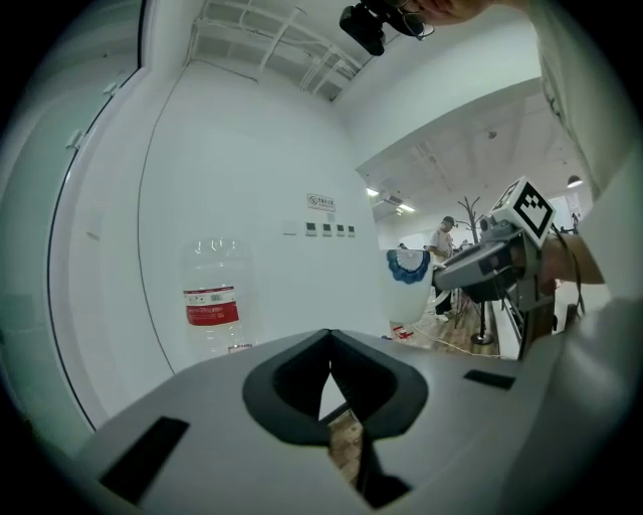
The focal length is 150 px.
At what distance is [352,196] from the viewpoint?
132.4 cm

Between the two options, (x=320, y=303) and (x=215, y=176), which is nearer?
(x=215, y=176)

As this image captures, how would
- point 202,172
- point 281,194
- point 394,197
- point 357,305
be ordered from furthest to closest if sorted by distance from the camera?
point 394,197 → point 357,305 → point 281,194 → point 202,172

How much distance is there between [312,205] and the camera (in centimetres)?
103.4

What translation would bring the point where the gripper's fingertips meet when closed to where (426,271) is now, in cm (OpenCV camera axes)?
(11.6, -3.7, 5.1)

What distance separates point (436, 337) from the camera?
163.3 cm

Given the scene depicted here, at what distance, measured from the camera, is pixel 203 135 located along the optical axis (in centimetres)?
60.9

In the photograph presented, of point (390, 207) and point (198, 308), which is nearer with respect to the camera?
point (198, 308)

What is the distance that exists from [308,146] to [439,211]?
6.114 meters

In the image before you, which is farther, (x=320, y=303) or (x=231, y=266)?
(x=320, y=303)

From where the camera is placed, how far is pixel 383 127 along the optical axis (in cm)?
115.3

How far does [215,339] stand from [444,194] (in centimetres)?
716.6

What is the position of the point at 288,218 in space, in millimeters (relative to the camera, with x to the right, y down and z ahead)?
(-209, -236, 903)

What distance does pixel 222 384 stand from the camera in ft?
0.139

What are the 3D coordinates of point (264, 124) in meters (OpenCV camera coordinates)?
(-0.434, -0.994, 0.875)

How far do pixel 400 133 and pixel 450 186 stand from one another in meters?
5.398

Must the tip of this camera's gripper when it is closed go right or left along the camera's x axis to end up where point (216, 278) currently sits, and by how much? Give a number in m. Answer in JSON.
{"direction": "left", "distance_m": 0.298}

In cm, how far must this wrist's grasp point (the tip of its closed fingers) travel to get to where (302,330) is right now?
83.3

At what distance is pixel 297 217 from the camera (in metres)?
0.944

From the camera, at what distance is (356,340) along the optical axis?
0.091m

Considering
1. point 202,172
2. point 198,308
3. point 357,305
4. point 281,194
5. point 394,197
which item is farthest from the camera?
point 394,197

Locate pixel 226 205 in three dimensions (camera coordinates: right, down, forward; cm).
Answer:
(-49.8, -26.6, 68.5)

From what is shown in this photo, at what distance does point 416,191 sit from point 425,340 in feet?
16.409

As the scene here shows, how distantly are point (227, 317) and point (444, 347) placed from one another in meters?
2.187

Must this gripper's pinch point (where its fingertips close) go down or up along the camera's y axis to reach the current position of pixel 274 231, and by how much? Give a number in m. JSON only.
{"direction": "up", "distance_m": 0.198}

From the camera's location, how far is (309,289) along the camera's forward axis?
918 millimetres

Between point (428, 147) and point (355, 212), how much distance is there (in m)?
3.181
